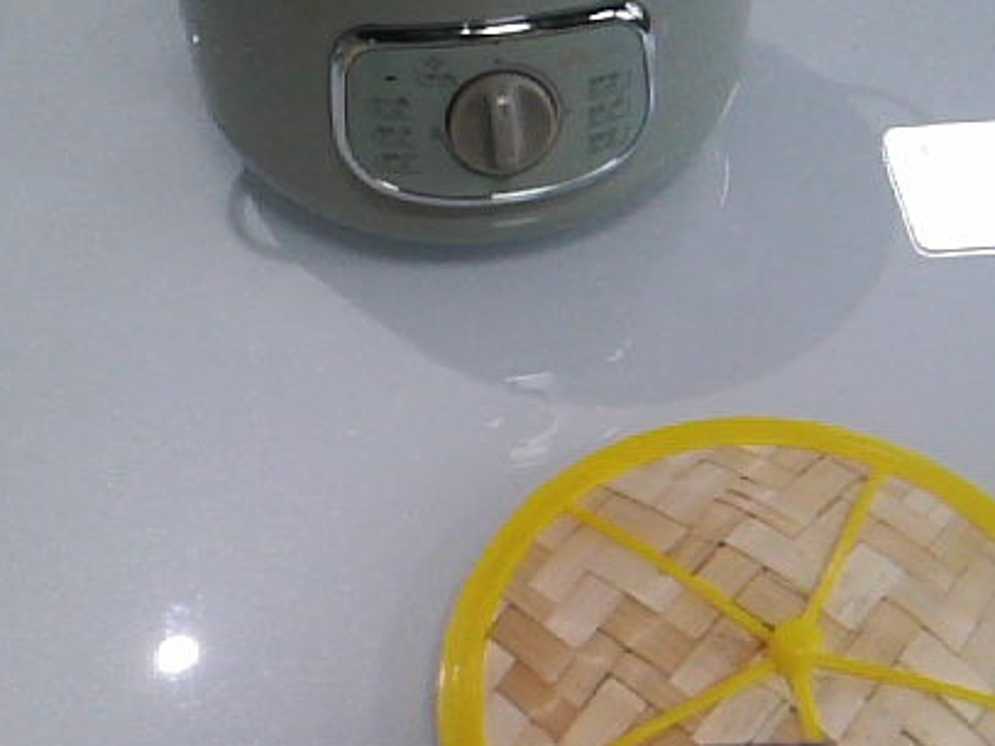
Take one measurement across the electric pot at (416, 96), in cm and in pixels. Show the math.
Physical size ~ 21.6 cm
Edge pixels: (209, 99), (727, 99)
Apparent size = 727 - 209 = 518 px
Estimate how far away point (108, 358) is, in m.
0.50
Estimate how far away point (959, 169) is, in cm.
55.5
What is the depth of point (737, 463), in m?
0.43
